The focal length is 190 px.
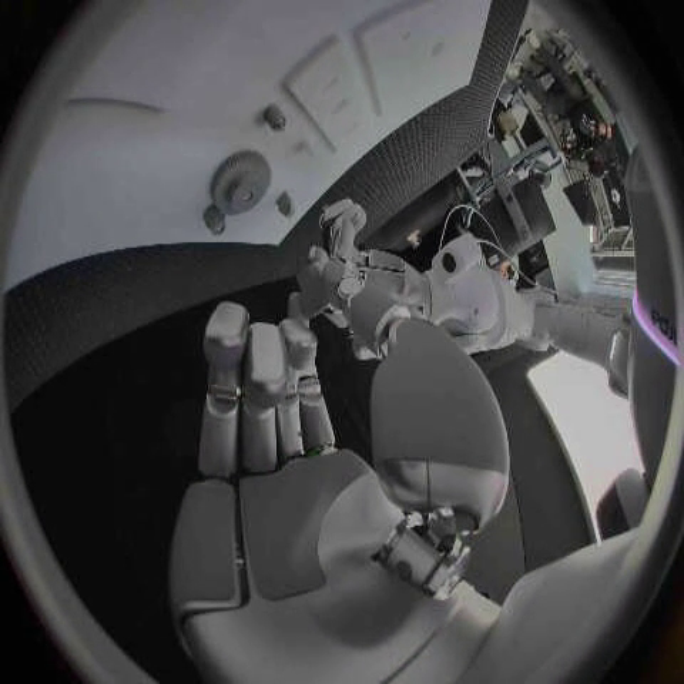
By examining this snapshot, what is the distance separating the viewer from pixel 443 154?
0.339 m

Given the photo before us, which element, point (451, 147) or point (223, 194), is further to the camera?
point (451, 147)

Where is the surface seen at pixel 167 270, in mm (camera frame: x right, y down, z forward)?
(-209, -72, 176)

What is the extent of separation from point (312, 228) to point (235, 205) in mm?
238

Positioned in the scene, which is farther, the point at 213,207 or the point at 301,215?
the point at 301,215

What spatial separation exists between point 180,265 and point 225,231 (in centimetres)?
7.1

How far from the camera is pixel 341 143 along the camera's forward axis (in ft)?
0.594

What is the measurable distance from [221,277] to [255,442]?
29.4 centimetres

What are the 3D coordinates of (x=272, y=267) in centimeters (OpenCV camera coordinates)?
(-14.3, -13.7, 40.9)

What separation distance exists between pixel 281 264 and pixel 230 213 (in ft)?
0.878

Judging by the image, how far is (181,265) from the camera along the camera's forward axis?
19.3cm

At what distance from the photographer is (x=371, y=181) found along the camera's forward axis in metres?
0.322

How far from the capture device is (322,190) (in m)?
0.261

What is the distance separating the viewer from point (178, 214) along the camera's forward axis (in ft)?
0.425

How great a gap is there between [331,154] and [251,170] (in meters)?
0.114

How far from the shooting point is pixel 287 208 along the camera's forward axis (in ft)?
0.697

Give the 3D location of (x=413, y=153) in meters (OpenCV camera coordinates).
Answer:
(0.152, -0.299, 0.290)

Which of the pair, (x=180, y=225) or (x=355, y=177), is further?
(x=355, y=177)

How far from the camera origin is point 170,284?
0.200 m

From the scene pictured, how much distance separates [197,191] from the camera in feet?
0.415

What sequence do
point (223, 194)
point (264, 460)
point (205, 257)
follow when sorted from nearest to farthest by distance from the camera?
point (264, 460), point (223, 194), point (205, 257)

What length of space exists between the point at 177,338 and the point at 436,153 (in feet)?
2.085

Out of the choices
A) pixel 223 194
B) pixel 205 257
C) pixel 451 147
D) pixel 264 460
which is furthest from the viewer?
pixel 451 147
